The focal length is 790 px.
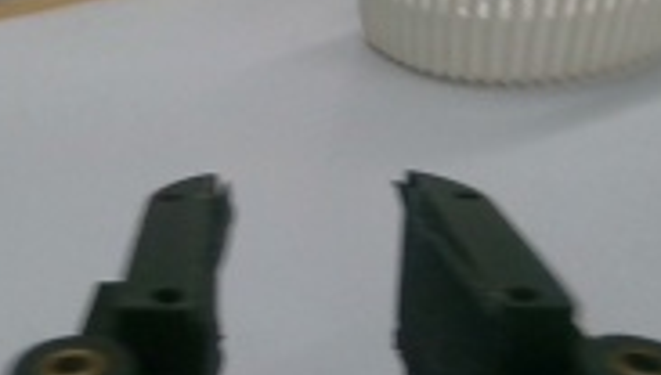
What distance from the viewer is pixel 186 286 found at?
80 mm

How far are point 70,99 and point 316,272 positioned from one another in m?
0.159

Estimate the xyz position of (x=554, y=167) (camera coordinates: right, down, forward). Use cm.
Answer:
(7.4, -0.7, 27.6)

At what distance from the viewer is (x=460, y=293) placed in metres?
0.086

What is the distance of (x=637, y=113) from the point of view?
306 millimetres

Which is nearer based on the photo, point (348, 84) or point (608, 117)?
point (608, 117)

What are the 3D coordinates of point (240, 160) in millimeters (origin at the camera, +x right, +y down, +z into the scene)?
(-34, -10, 285)

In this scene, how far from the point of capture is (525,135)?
0.295 m

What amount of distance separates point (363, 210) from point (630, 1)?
0.464 ft

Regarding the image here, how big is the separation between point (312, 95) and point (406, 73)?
1.69 inches

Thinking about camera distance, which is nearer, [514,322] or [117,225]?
[514,322]

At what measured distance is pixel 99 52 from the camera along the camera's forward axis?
0.369 meters

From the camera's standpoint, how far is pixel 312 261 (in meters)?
0.237

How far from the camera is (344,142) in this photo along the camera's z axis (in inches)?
11.61

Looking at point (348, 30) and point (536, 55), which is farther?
point (348, 30)

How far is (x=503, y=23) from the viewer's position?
12.15 inches

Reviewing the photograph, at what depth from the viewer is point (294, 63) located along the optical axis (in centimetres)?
35.1

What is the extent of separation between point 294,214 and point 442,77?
112 mm

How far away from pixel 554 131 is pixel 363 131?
6.9 cm

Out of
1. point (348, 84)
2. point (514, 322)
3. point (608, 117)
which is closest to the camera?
point (514, 322)

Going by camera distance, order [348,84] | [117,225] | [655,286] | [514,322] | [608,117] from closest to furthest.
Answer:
[514,322]
[655,286]
[117,225]
[608,117]
[348,84]

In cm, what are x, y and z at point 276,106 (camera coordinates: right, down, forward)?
(-2.3, -3.3, 32.0)

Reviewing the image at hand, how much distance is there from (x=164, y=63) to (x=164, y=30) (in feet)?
0.122
